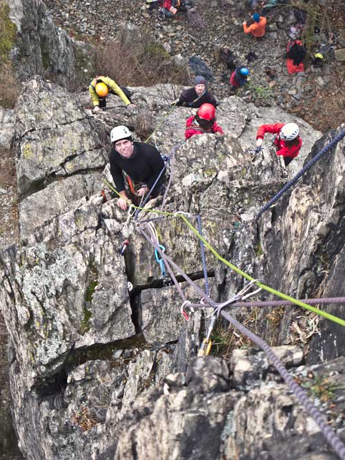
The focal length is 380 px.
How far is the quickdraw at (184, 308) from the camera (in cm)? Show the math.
Edges: (186, 300), (186, 320)
Real size ~ 23.4 cm
Size in the image = 320 - 300 = 20 px
Distance = focal length * real size / size in the image = 380 * 23.4 / 20 = 444.6 cm
